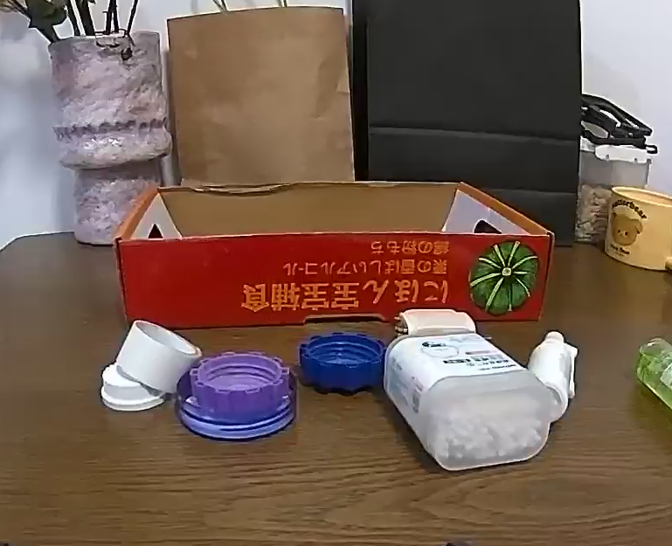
> What is the depth value of the spot at (460, 252)?
[1] 709 mm
[2] 476 mm
2
> Say how far the spot at (163, 411) is from the spot at (280, 116).
[1] 130 mm
[2] 197 mm
[3] 453 mm
[4] 299 mm
3
> Give me the depth of the spot at (280, 116).
[1] 1426 mm
[2] 724 mm
2
> Range to the spot at (272, 503)?
[1] 568 mm
[2] 276 mm
2
> Would the spot at (244, 222) be farther from the viewpoint than the spot at (214, 254)?
[1] Yes
[2] No
1
> What depth does the camera see the spot at (473, 539) at?
[1] 400 mm
[2] 257 mm
2
> Give me the depth of the spot at (163, 411).
[1] 744 mm
[2] 351 mm
[3] 1577 mm
2
> What's the spatial distance between the spot at (272, 503) and the spot at (244, 222)?
[1] 435 mm
[2] 294 mm
[3] 199 mm
[4] 643 mm
1
